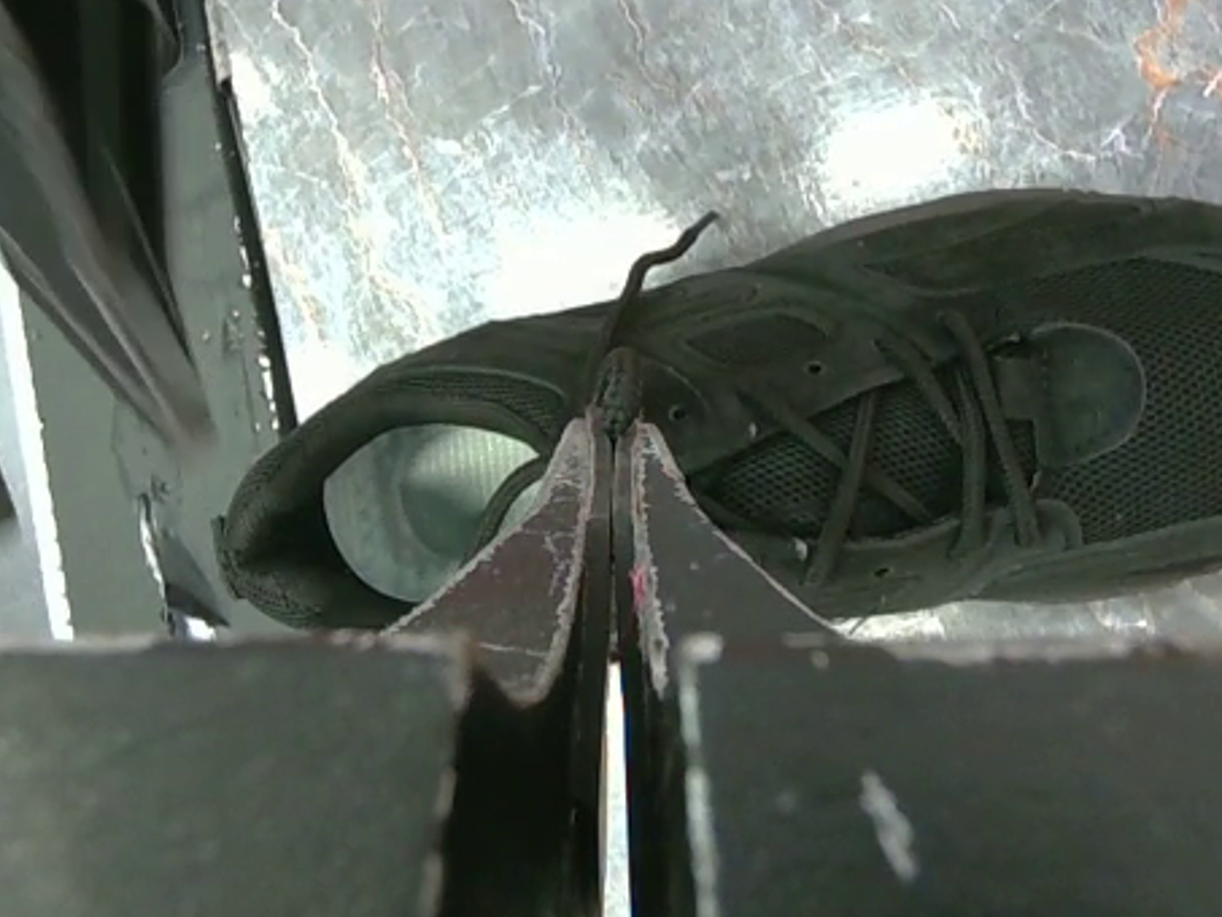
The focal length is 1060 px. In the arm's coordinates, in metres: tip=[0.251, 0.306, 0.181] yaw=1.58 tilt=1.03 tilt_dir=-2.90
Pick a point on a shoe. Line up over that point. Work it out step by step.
Shoe: at (1018, 395)
Going straight down, the gripper lands at: (745, 447)
Error right in the picture ≈ 0.052 m
Error up in the picture ≈ 0.011 m
Picture right, in the arm's axes = (cos(yaw), sin(yaw)) = (cos(1.58), sin(1.58)) = (-0.009, 1.000)
Picture up, in the arm's axes = (-sin(yaw), cos(yaw)) = (-1.000, -0.009)
Move = error right · picture right + error up · picture up = 0.052 · (-0.009, 1.000) + 0.011 · (-1.000, -0.009) = (-0.011, 0.052) m
Goal = tip + move = (0.251, 0.306) + (-0.011, 0.052) = (0.240, 0.358) m
Distance to move = √((-0.011)² + 0.052²) = 0.053 m
Already lined up (within 0.02 m)? 0.053 ≥ 0.02, so no
